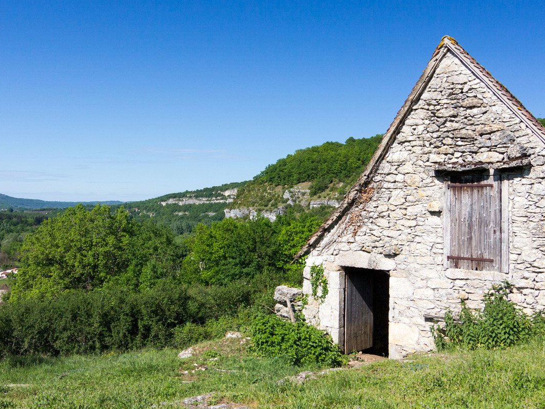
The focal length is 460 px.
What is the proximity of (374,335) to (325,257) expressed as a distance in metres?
2.98

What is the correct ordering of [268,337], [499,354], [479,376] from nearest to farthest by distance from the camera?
[479,376], [499,354], [268,337]

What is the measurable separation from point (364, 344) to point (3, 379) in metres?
8.91

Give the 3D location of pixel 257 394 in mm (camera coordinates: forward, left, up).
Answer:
(6859, 229, -2774)

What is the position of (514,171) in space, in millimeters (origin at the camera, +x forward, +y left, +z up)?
(9387, -4873, 671)

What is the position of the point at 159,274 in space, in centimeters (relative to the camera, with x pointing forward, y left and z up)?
(3642, 909, -555)

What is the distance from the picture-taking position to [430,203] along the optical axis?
33.2 ft

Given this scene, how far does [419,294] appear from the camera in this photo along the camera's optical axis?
10.3 metres

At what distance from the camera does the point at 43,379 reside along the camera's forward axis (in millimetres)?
10634

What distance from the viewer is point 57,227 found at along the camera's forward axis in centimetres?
3374

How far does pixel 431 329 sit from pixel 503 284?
1761 mm

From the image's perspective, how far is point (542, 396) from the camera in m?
5.62

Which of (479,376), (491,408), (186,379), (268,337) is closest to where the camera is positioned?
(491,408)

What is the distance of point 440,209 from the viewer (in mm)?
10038

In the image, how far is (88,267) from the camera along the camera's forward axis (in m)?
33.1

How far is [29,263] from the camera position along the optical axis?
32.7 m

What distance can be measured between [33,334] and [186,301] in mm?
5625

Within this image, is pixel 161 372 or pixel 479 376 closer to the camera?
pixel 479 376

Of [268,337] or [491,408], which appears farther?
[268,337]

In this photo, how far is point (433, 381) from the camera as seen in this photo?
657cm

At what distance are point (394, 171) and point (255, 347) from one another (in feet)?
17.5

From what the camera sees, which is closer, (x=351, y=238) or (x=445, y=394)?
(x=445, y=394)

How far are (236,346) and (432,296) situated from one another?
5.35 meters
